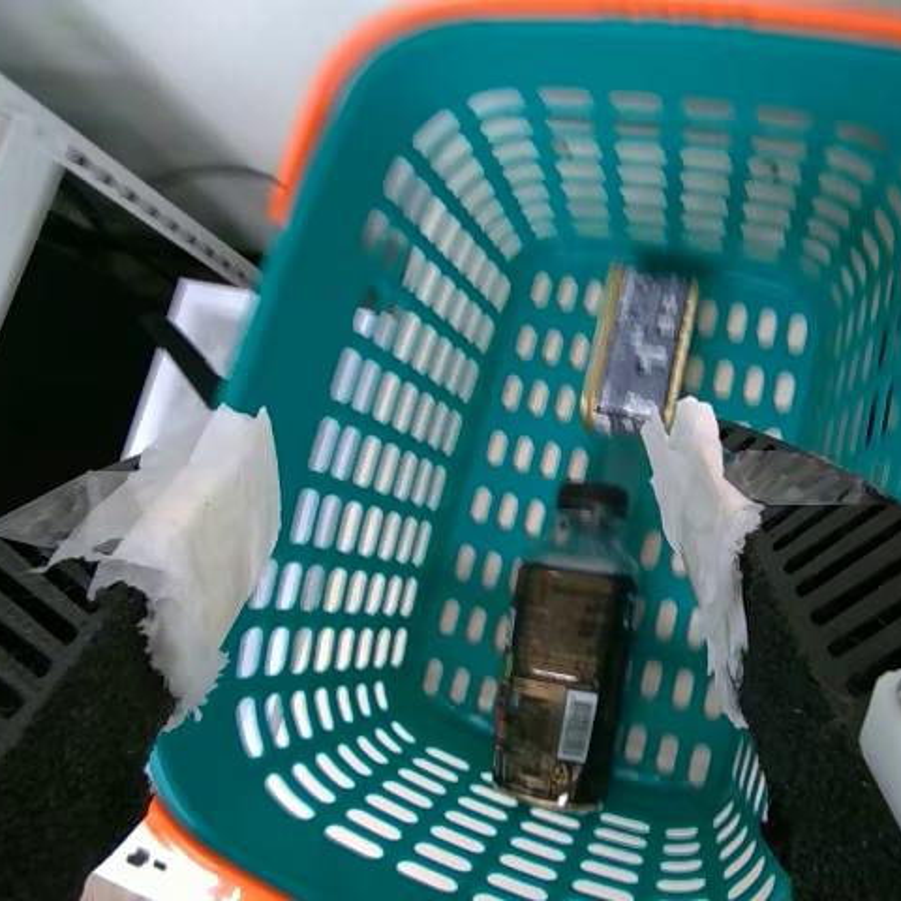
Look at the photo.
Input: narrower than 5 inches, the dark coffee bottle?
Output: yes
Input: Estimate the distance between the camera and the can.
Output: 16.5 inches
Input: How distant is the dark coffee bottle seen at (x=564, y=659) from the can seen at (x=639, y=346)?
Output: 7.0 inches
